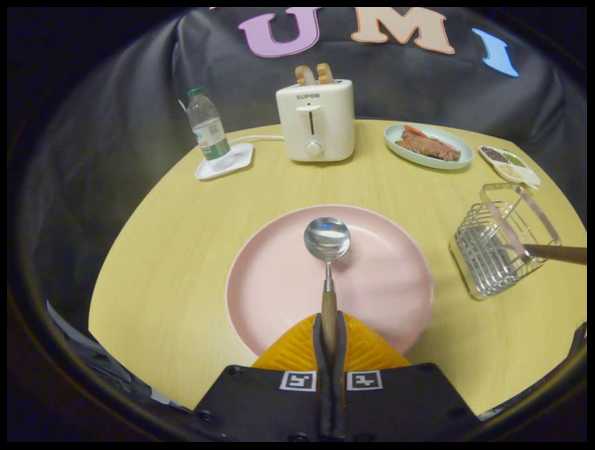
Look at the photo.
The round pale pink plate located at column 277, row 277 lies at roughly 22.3 cm from the camera.
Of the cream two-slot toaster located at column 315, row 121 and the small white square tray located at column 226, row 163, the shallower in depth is the cream two-slot toaster.
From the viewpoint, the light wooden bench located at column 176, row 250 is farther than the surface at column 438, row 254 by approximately 9.4 cm.
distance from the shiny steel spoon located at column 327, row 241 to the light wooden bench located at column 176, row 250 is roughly 25.1 cm
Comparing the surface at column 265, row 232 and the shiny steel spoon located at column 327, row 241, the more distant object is the surface at column 265, row 232.
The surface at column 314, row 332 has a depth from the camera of 10.8 cm.
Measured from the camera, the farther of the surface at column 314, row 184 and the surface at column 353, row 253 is the surface at column 314, row 184.
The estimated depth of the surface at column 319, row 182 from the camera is 34.3 cm.
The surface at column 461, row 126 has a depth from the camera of 47.9 cm.
